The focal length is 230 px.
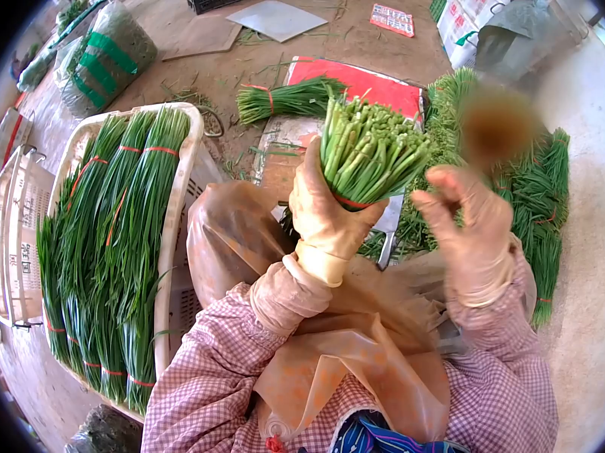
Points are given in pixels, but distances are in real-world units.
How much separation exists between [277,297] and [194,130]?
1.080ft

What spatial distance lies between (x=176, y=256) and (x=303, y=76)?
79.5 cm

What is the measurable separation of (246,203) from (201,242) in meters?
0.081

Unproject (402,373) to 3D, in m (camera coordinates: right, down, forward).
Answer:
(0.096, 0.146, 0.179)

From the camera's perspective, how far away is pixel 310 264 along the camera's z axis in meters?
0.258

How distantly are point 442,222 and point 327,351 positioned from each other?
219 mm

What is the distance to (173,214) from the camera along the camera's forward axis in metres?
0.342

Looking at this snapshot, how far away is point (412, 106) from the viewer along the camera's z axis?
2.537ft

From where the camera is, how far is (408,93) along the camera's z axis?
0.789 m

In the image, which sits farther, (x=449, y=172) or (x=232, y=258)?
(x=232, y=258)

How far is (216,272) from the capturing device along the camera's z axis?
0.958ft

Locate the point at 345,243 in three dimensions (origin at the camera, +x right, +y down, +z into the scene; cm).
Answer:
(4.7, 1.8, 24.7)

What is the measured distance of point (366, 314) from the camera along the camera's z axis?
11.85 inches

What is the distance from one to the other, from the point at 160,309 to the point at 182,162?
25.2 cm

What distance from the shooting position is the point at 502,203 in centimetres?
13.4

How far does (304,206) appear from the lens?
0.254 metres

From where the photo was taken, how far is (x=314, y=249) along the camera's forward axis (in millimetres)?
259

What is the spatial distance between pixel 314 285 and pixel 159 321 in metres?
0.283

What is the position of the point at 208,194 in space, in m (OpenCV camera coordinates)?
(-0.127, -0.043, 0.294)
